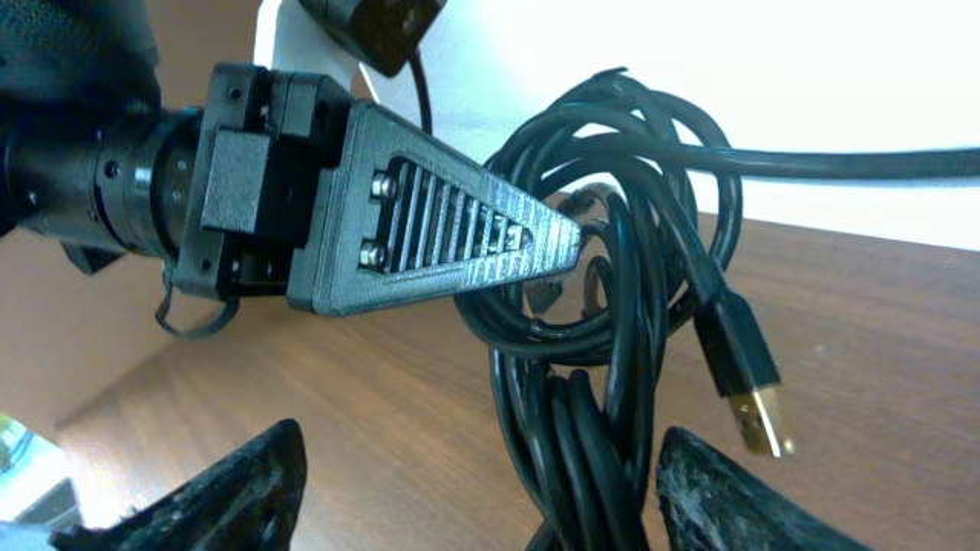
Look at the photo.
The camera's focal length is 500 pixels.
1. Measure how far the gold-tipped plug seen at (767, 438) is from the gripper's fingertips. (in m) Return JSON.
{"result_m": 0.053}
